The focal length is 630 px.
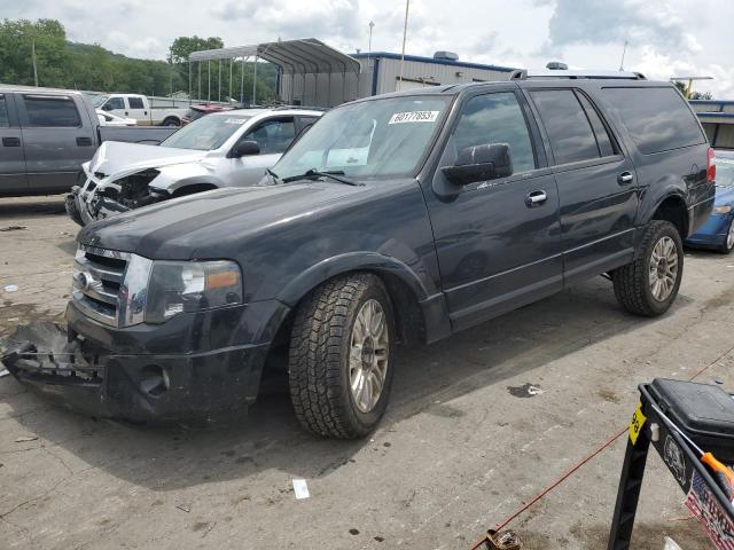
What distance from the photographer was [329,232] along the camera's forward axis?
3.11 m

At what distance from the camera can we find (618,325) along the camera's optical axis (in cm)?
524

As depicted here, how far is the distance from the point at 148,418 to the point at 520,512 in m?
1.69

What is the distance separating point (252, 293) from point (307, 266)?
0.97ft

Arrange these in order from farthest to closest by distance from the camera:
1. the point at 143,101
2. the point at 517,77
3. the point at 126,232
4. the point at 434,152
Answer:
1. the point at 143,101
2. the point at 517,77
3. the point at 434,152
4. the point at 126,232

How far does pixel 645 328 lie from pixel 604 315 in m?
0.39

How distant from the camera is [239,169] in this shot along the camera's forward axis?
24.0 feet

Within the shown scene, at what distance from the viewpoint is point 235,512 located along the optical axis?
2713mm

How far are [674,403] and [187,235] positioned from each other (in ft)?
6.98

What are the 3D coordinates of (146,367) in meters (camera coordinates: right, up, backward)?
(-0.98, -0.41, -2.83)

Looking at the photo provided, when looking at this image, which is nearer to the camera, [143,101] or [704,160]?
[704,160]

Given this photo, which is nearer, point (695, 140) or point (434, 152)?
point (434, 152)

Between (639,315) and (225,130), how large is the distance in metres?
5.17

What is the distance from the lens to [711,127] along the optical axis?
3111 cm

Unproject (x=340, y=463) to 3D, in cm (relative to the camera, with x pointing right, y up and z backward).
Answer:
(-13, -92, -310)

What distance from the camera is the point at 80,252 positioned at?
343 centimetres

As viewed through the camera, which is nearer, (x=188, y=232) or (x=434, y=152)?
(x=188, y=232)

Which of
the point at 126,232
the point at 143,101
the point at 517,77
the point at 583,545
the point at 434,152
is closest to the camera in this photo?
the point at 583,545

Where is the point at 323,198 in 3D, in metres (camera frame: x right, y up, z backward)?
(-0.23, 0.40, -3.33)

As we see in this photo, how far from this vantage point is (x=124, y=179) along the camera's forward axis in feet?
23.0

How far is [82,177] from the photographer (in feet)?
26.8

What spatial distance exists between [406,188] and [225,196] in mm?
1071

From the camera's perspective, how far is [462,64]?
26719 mm
